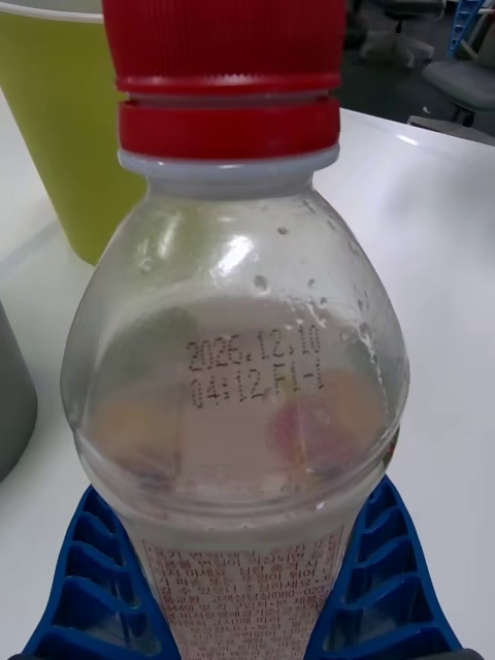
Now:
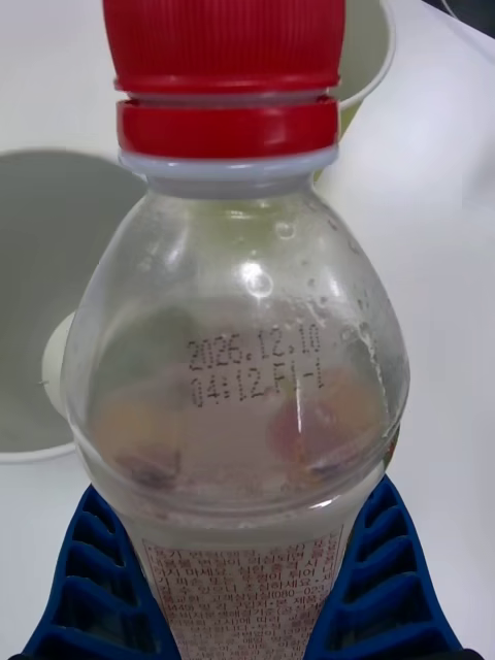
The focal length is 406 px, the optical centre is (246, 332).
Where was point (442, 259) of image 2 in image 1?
[378, 272]
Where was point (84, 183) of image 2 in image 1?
out of view
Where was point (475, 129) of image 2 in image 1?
[382, 170]
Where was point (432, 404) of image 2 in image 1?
[410, 433]
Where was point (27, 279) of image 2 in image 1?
out of view
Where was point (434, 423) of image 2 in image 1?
[420, 459]
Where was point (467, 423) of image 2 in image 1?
[467, 453]
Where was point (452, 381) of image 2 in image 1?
[428, 400]
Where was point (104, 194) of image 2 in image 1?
out of view
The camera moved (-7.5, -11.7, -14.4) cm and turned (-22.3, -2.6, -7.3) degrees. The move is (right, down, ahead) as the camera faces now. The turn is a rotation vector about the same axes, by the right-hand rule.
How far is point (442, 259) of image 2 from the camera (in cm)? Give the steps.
Match in image 1: (378, 272)
Lens distortion: small
With the camera's turn undone = (378, 272) rotated by (22.3, 2.6, 7.3) degrees = (438, 112)
Parallax in y = 112 − 259 = -147 px
Pixels from centre = 112 − 332 = -220 px
Depth = (focal length × move down − pixels from centre × move ahead) ÷ parallax = (406 × (-11.7) − (-220) × (-14.4)) ÷ (-147) = (-4750.2 − 3168) ÷ (-147) = -7918.2 ÷ (-147) = 53.9 cm
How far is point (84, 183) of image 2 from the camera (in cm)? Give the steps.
Match in image 1: out of view, so can't triangulate
Estimated depth ≈ 29.4 cm
